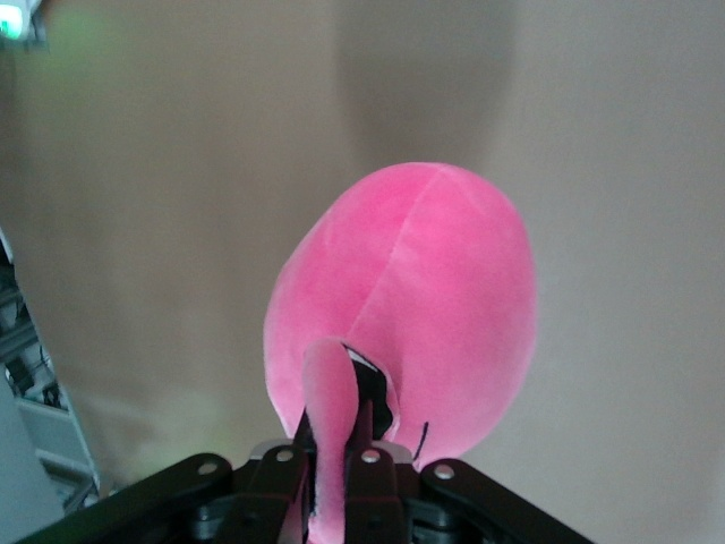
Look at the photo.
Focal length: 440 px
Give the depth of the spot at (74, 207) relative to the camera.
A: 39.5 cm
B: 63.9 cm
B
Give the depth of the spot at (535, 74) relative to the camera.
A: 39.2 cm
B: 74.4 cm
A
Give the depth of the spot at (557, 277) relative to the camera.
A: 13.8 cm
B: 7.5 cm
C: 25.4 cm
D: 46.9 cm
D
Give the depth of the spot at (324, 239) relative to the camera.
A: 13.7 cm
B: 22.0 cm
B
Give the depth of the spot at (452, 353) relative to the camera.
A: 44.8 cm
B: 29.8 cm
C: 19.8 cm
C
Give the depth of the spot at (360, 249) relative to the camera.
A: 42.5 cm
B: 20.7 cm
C: 87.5 cm
D: 179.9 cm
B
depth from camera for the spot at (116, 422)
A: 86.5 cm
B: 172.7 cm
A
